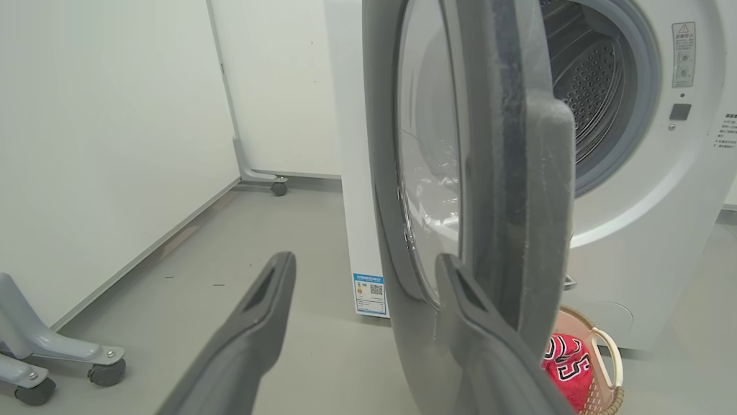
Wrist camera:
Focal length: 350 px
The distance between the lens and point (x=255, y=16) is 44.7 inches.
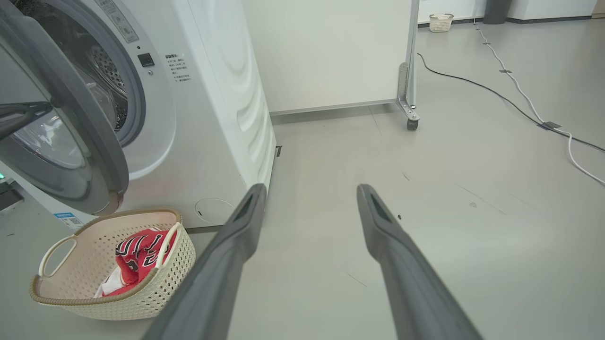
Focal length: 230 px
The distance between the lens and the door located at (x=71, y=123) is 10.3 inches.
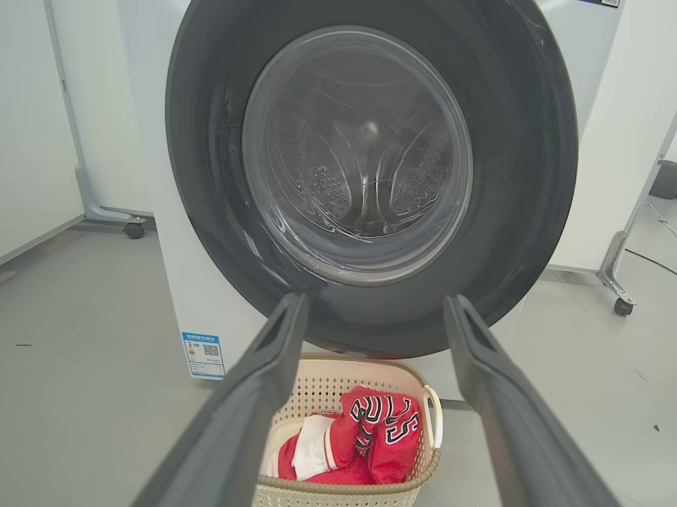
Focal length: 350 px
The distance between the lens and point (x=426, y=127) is 16.3 inches.
